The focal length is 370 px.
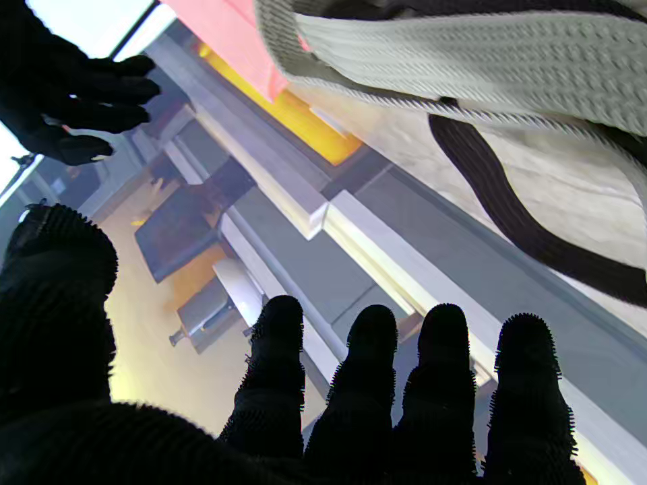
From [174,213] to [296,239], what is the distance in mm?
294

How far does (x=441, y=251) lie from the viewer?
1.589ft

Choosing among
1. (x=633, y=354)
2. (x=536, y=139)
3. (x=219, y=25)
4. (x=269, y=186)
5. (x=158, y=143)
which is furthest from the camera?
(x=158, y=143)

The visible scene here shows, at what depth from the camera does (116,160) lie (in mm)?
925

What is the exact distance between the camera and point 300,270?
0.554 meters

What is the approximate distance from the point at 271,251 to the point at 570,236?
1.351 ft

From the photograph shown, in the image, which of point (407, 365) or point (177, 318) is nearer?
point (407, 365)

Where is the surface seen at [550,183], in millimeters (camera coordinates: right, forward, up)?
(174, 274, 45)

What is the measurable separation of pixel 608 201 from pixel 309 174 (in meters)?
0.470

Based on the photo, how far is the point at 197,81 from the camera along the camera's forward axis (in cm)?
94.5

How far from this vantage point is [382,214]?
0.548m

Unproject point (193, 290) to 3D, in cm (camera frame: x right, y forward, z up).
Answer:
(-21.3, 61.9, -8.0)

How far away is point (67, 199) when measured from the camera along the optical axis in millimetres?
932

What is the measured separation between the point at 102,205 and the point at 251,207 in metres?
0.420

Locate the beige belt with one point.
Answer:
(528, 67)

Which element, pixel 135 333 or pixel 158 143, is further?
pixel 158 143

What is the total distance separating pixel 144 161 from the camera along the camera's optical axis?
871 millimetres

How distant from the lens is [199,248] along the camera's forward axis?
663mm
